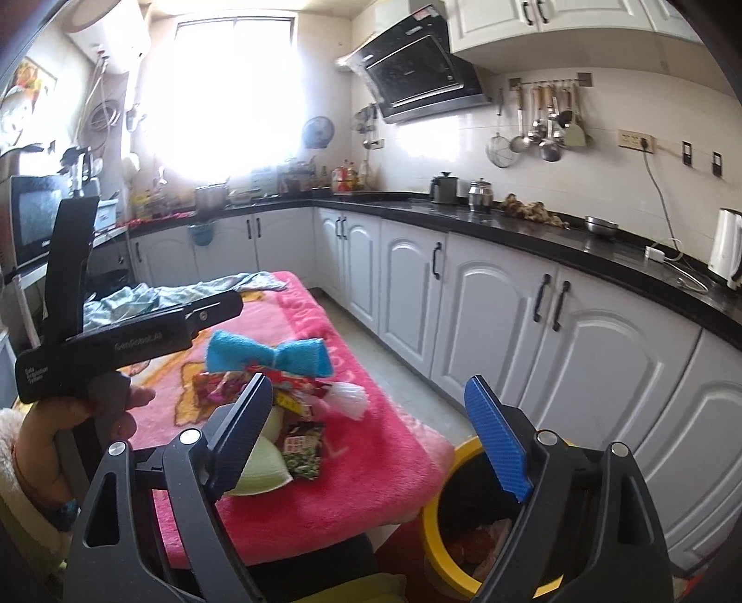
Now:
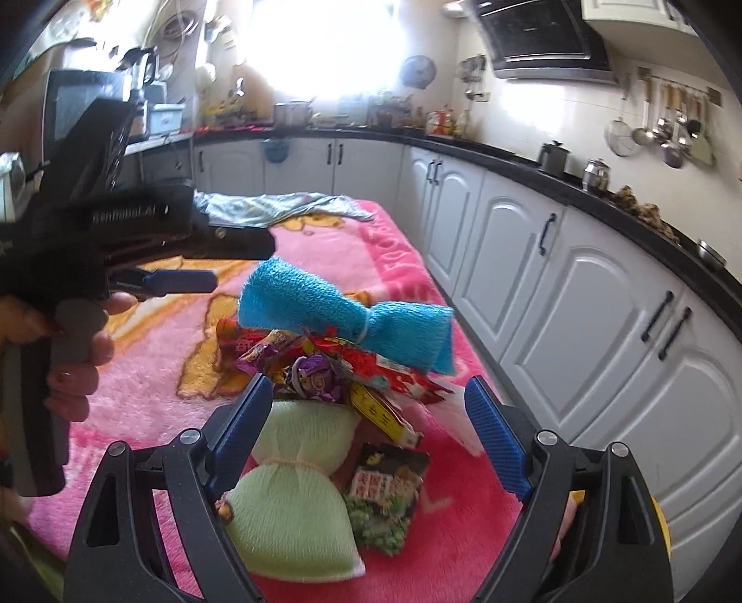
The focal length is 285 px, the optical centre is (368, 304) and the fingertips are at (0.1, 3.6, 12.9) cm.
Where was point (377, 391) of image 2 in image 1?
[286, 391]
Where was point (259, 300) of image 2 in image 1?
[217, 354]
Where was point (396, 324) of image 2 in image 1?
[290, 353]
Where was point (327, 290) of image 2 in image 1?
[249, 342]
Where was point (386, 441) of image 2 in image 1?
[299, 419]
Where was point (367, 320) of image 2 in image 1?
[275, 355]
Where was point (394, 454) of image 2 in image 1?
[304, 425]
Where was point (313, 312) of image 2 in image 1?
[244, 355]
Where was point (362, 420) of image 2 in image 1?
[284, 410]
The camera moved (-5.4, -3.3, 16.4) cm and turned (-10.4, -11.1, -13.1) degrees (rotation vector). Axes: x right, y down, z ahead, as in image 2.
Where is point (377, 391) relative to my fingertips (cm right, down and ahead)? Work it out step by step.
In image 1: (286, 391)
Lens distortion: small
With the camera's turn undone = (286, 391) rotated by (10.4, 11.1, 13.1) degrees = (334, 322)
Parallax in y = 322 − 391 = -69 px
Pixels from centre = 322 − 304 = 18 px
Depth = (focal length × move down − pixels from centre × move ahead) ÷ parallax = (285 × (-3.3) − 18 × 16.4) ÷ (-69) = (-940.5 − 295.2) ÷ (-69) = -1235.7 ÷ (-69) = 17.9 cm
Right of the camera = (x − centre x) × depth ÷ focal length = (377 − 368) × 17.9 ÷ 285 = 0.6 cm
Down from the camera = (y − centre y) × depth ÷ focal length = (391 − 304) × 17.9 ÷ 285 = 5.5 cm
From the fingertips = (right, down, depth) − fingertips = (0.6, 5.5, 17.9) − (0.1, 3.6, 12.9) = (0.5, 1.9, 5.0) cm
If I closed now, would that point be between the fingertips? no
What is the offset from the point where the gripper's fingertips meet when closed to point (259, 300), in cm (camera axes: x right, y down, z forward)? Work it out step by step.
In image 1: (217, 354)
Lens distortion: large, but it has little effect on this depth
With the camera's turn undone = (217, 354) rotated by (10.4, 11.1, 13.1) degrees = (281, 274)
Parallax in y = 274 − 300 = -26 px
Pixels from centre = 274 − 304 = -30 px
Depth = (focal length × move down − pixels from centre × move ahead) ÷ parallax = (285 × (-3.3) − (-30) × 16.4) ÷ (-26) = (-940.5 − (-492)) ÷ (-26) = -448.5 ÷ (-26) = 17.2 cm
Right of the camera ≈ -6.9 cm
Down from the camera ≈ -0.3 cm
From the fingertips = (right, down, depth) − fingertips = (-6.9, -0.3, 17.2) − (0.1, 3.6, 12.9) = (-7.0, -3.9, 4.3) cm
If I closed now, would that point be between the fingertips? no
